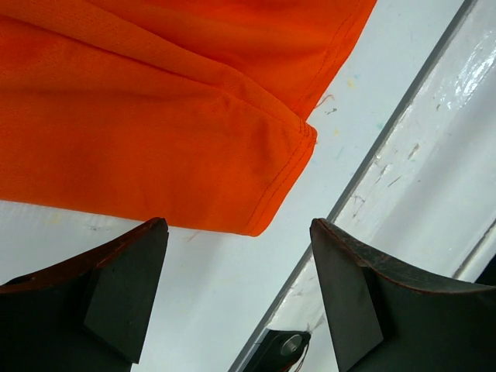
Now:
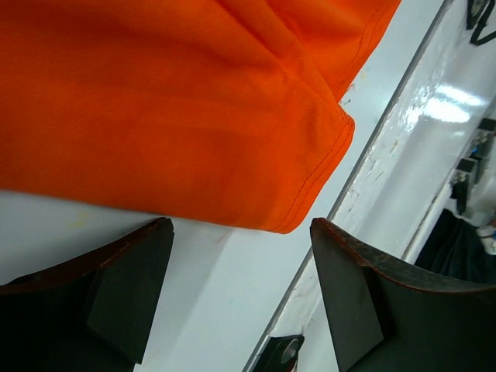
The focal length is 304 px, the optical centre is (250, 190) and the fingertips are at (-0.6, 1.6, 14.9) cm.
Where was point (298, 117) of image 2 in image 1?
[248, 134]
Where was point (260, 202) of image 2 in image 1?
[218, 209]
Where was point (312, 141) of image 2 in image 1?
[267, 154]
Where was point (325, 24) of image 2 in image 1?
[274, 47]
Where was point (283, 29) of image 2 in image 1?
[206, 63]
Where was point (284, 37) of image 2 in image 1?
[207, 71]
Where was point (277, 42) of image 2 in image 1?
[201, 76]
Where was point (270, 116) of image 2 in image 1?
[215, 136]
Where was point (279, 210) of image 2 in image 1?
[241, 216]
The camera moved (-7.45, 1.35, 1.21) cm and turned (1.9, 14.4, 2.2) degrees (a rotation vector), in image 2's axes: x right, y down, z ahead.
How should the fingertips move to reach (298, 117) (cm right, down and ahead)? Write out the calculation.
In image 1: (248, 134)
Lens distortion: small
Without the rotation = (248, 134) rotated by (-1.9, -14.4, -2.2) degrees = (168, 144)
Shift in x = 168 - 298 = -130 px
Pixels from centre = 168 - 250 = -82 px
Depth = (focal length * move right - pixels from centre * move ahead) / shift = (304 * (-7.45) - (-82) * 1.21) / (-130) = (-2264.8 - (-99.22)) / (-130) = -2165.58 / (-130) = 16.7 cm
Right of the camera = (x - centre x) * depth / focal length = (298 - 250) * 16.7 / 304 = 2.6 cm
Down from the camera = (y - centre y) * depth / focal length = (117 - 190) * 16.7 / 304 = -4.0 cm
From the fingertips = (right, down, depth) - fingertips = (2.6, -4.0, 16.7) - (-0.6, 1.6, 14.9) = (3.2, -5.6, 1.8) cm
Would closing now pinch that exact spot? no
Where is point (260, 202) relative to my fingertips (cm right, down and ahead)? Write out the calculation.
In image 1: (218, 209)
Lens distortion: small
Without the rotation = (218, 209) rotated by (-1.9, -14.4, -2.2) degrees = (138, 223)
Shift in x = 138 - 260 = -122 px
Pixels from centre = 138 - 250 = -112 px
Depth = (focal length * move right - pixels from centre * move ahead) / shift = (304 * (-7.45) - (-112) * 1.21) / (-122) = (-2264.8 - (-135.52)) / (-122) = -2129.28 / (-122) = 17.5 cm
Right of the camera = (x - centre x) * depth / focal length = (260 - 250) * 17.5 / 304 = 0.6 cm
Down from the camera = (y - centre y) * depth / focal length = (202 - 190) * 17.5 / 304 = 0.7 cm
From the fingertips = (right, down, depth) - fingertips = (0.6, 0.7, 17.5) - (-0.6, 1.6, 14.9) = (1.2, -0.9, 2.6) cm
Would closing now pinch that exact spot? no
